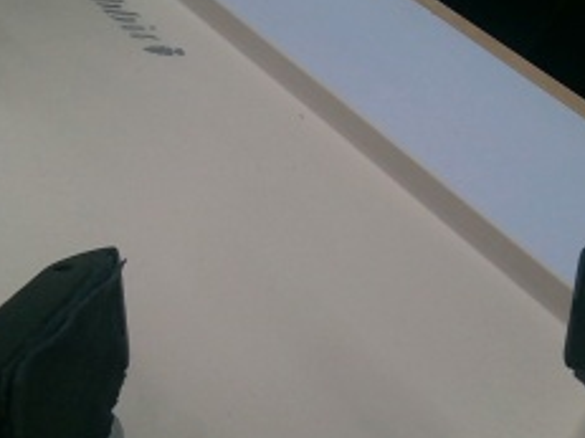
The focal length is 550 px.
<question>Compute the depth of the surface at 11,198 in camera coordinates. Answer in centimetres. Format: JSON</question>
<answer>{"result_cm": 18.3}</answer>
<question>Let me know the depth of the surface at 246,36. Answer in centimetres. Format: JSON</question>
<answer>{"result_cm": 30.0}</answer>
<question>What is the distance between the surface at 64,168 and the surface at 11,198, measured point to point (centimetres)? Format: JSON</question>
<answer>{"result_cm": 2.4}</answer>
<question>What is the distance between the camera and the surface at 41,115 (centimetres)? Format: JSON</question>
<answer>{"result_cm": 21.6}</answer>
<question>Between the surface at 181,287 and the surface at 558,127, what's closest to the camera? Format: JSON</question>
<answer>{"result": "surface at 181,287"}</answer>
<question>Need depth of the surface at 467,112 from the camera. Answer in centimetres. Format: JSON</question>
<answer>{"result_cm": 34.8}</answer>
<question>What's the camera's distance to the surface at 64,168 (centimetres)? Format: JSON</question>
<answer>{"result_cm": 20.0}</answer>
